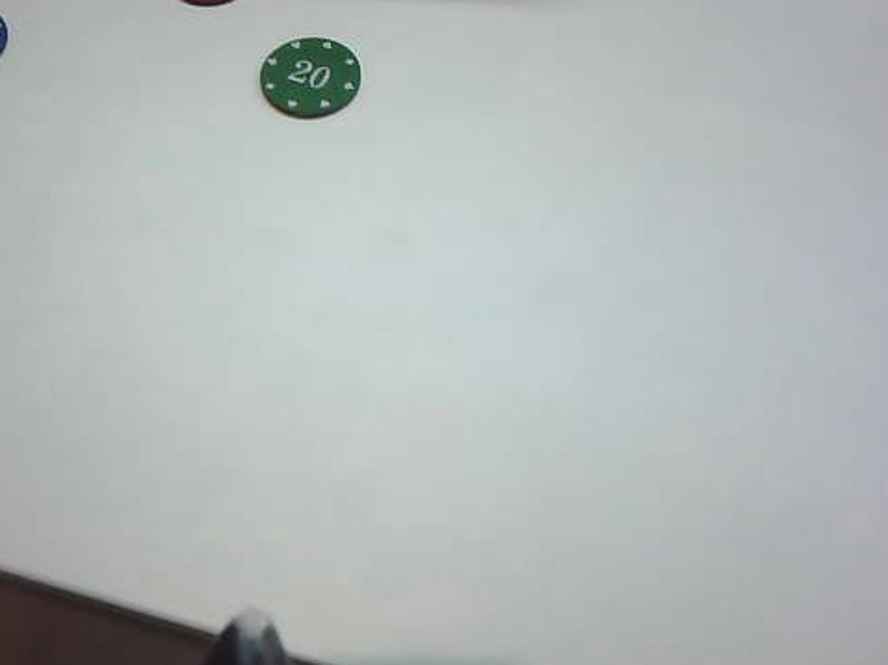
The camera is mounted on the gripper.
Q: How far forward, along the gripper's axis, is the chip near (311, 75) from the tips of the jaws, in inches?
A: 10.2 inches
